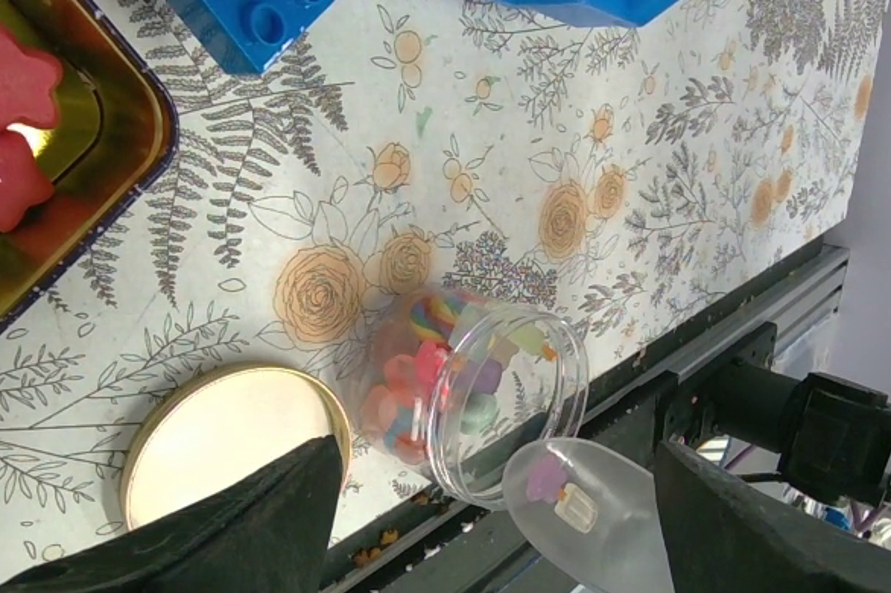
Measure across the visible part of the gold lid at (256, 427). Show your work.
True size ≈ 7.9 cm
Edge pixels: (125, 462), (340, 405)
Size in pixels = √((340 - 125)² + (462 - 405)²) = 222 px
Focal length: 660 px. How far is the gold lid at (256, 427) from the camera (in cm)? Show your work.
Distance = focal length × true size / size in pixels = 660 × 7.9 / 222 = 23.5 cm
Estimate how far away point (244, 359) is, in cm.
23.2
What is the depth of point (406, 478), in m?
0.314
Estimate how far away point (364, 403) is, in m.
0.270
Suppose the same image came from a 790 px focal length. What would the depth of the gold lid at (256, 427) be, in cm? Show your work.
Distance = focal length × true size / size in pixels = 790 × 7.9 / 222 = 28.1 cm
